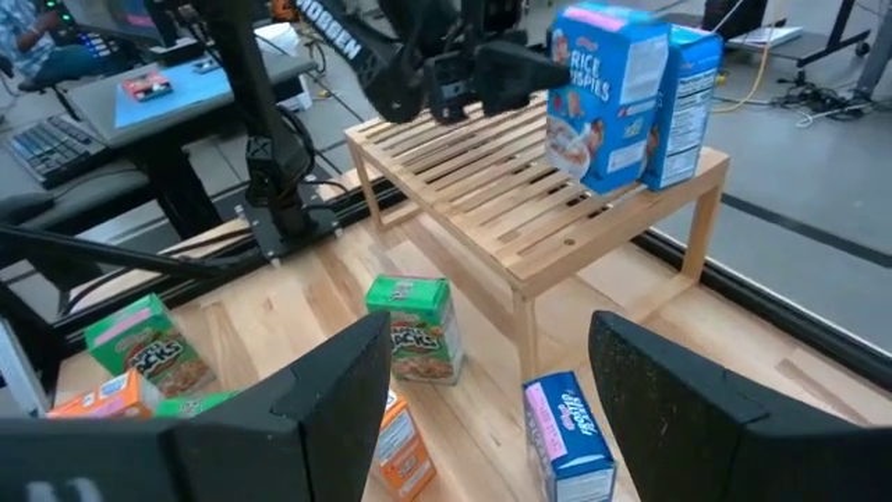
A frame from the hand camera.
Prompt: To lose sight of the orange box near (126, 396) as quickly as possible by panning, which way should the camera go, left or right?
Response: right

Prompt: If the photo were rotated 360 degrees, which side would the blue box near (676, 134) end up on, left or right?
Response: right

